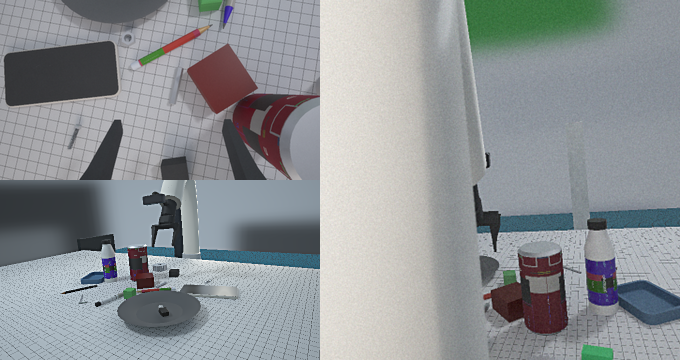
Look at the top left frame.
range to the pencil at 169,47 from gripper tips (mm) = 136
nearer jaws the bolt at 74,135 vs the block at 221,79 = block
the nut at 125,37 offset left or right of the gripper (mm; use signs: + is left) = 62
